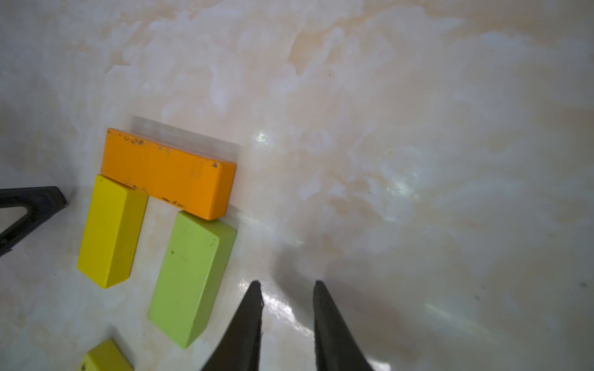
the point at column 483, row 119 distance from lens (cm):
8.3
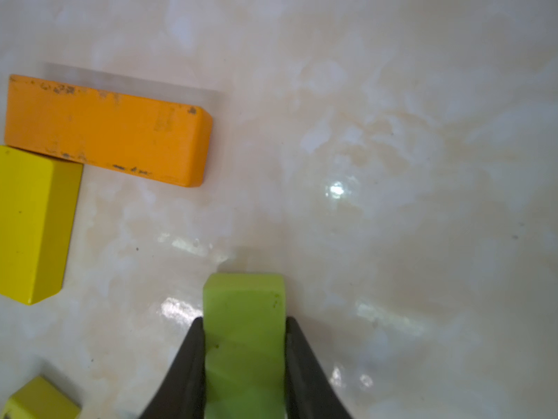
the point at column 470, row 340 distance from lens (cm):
9.7
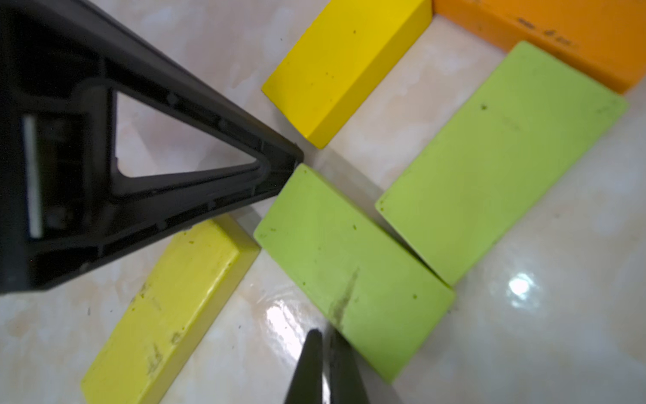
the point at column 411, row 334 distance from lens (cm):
7.8
